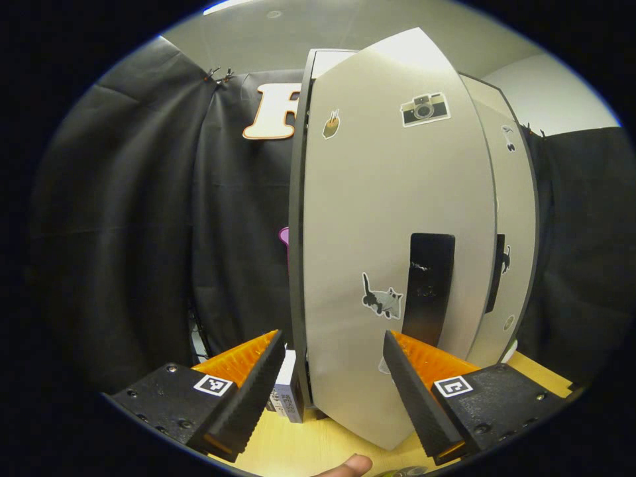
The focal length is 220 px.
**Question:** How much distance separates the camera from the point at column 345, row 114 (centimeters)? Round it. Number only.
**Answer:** 24

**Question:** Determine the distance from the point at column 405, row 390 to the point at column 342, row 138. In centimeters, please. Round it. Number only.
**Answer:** 29

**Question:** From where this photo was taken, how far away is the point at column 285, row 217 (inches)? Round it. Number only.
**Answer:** 27

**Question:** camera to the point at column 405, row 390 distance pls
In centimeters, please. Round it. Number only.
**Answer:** 8

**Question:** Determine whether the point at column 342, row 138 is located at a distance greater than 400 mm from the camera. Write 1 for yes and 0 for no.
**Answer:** 0

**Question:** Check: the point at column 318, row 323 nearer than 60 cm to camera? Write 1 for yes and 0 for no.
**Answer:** 1

